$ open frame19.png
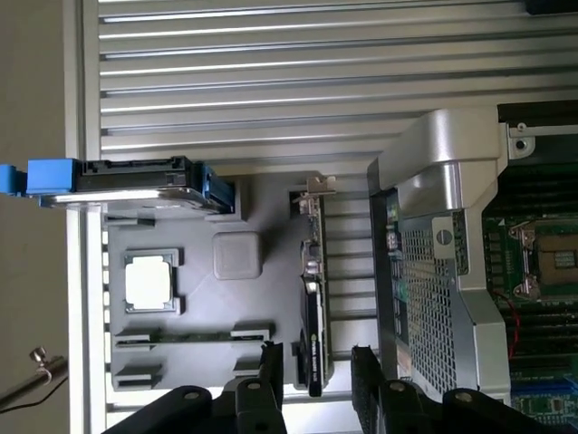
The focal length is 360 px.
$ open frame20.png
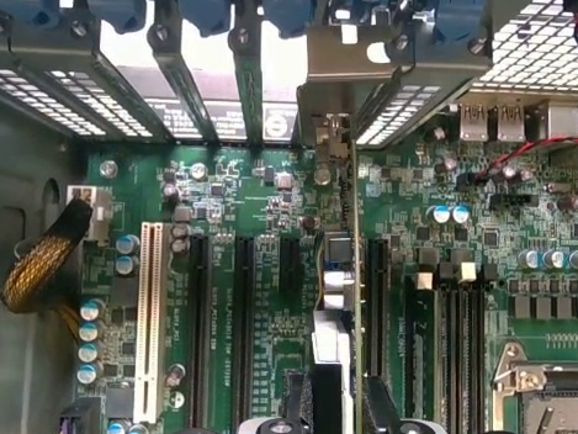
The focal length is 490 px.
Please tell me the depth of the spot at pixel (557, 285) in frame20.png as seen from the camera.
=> 23.2 cm
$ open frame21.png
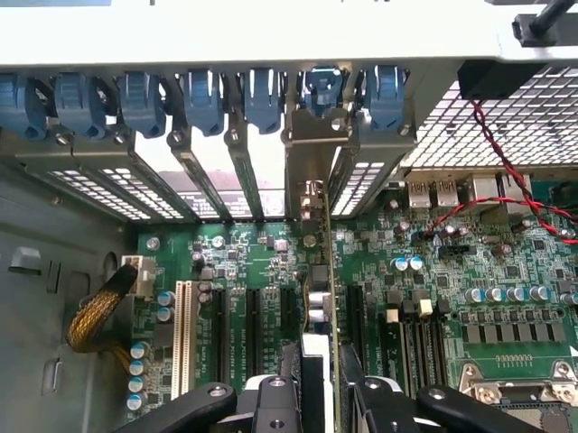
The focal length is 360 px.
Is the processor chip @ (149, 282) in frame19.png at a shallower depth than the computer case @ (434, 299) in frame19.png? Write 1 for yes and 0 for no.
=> 0
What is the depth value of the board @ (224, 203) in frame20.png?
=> 22.8 cm
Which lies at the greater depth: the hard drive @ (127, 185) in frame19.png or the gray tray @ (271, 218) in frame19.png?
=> The gray tray
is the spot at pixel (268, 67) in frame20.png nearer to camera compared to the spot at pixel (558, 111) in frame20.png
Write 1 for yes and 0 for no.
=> 1
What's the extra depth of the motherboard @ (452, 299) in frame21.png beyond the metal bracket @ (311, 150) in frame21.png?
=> 9.1 cm
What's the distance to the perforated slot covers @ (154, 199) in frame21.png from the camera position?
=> 18.0 cm
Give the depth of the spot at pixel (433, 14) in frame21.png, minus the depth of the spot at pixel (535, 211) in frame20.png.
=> -14.6 cm
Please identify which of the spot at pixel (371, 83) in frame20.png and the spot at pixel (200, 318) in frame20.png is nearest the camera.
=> The spot at pixel (371, 83) in frame20.png
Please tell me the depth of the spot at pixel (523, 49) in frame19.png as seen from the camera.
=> 37.4 cm
